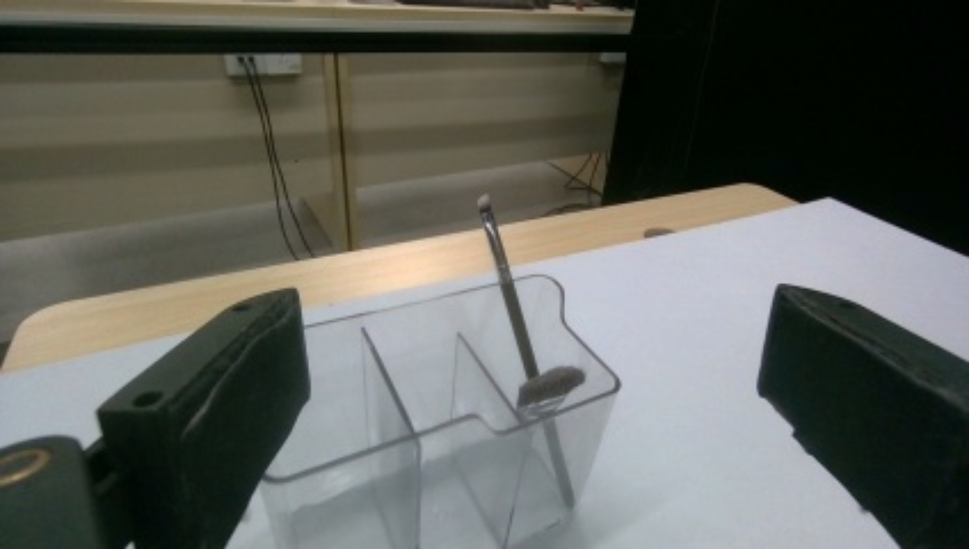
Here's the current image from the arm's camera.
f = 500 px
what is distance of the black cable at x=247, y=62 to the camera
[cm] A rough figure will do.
115cm
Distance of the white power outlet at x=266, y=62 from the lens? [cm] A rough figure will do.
117cm
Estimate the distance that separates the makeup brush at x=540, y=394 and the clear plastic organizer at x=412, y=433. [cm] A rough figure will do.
4cm
